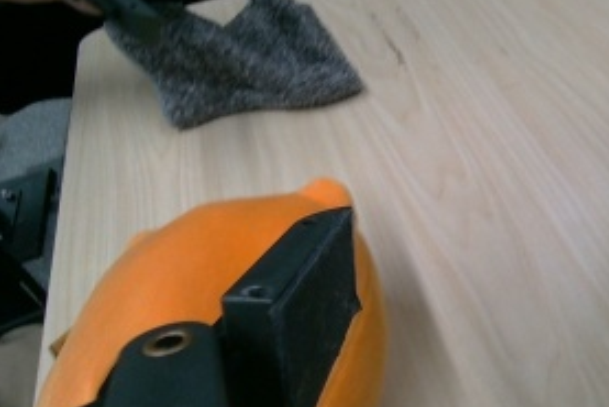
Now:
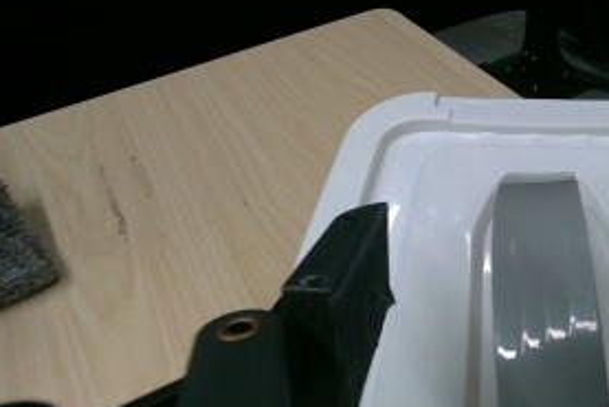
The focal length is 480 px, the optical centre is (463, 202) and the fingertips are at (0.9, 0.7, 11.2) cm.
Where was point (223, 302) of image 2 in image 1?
[499, 122]
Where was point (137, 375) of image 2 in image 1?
[438, 163]
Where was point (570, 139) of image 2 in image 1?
out of view
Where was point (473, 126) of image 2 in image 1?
out of view
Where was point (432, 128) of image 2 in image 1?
out of view
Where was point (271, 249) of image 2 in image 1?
[533, 88]
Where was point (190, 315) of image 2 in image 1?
[471, 127]
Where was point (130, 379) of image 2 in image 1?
[433, 166]
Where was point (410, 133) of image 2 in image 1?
out of view
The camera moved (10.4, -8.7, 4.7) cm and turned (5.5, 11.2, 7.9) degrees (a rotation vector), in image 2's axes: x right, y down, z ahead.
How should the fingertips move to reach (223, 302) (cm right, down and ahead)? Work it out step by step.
In image 1: (499, 122)
Lens distortion: small
Without the rotation = (499, 122) rotated by (-5.5, -11.2, -7.9) degrees = (397, 171)
Shift in x = 397 - 223 = 174 px
Pixels from centre = 397 - 463 = -66 px
Depth = (focal length × move right - pixels from centre × move ahead) / shift = (480 × 10.4 - (-66) × 4.7) / 174 = (4992 - (-310.2)) / 174 = 5302.2 / 174 = 30.5 cm
Right of the camera ≈ -15.4 cm
Down from the camera ≈ 6.4 cm
From the fingertips = (right, down, depth) - fingertips = (-15.4, 6.4, 30.5) - (0.9, 0.7, 11.2) = (-16.3, 5.7, 19.3) cm
Between the fingers? no
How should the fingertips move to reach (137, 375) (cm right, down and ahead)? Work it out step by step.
In image 1: (438, 163)
Lens distortion: small
Without the rotation = (438, 163) rotated by (-5.5, -11.2, -7.9) degrees = (340, 219)
Shift in x = 340 - 137 = 203 px
Pixels from centre = 340 - 463 = -123 px
Depth = (focal length × move right - pixels from centre × move ahead) / shift = (480 × 10.4 - (-123) × 4.7) / 203 = (4992 - (-578.1)) / 203 = 5570.1 / 203 = 27.4 cm
Right of the camera ≈ -18.9 cm
Down from the camera ≈ 10.0 cm
From the fingertips = (right, down, depth) - fingertips = (-18.9, 10.0, 27.4) - (0.9, 0.7, 11.2) = (-19.8, 9.3, 16.2) cm
Between the fingers? no
